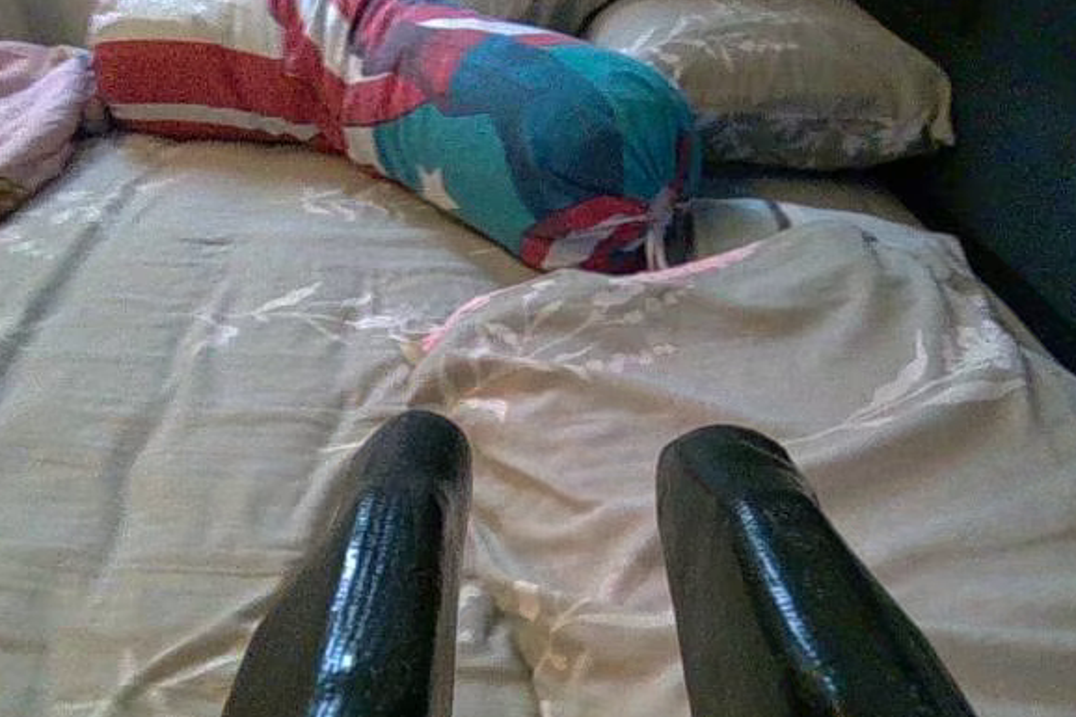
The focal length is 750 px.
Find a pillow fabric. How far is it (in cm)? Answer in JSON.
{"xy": [535, 133], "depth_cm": 63.8}
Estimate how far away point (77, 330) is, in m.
0.655
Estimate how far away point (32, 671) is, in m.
0.416
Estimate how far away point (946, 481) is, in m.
0.381
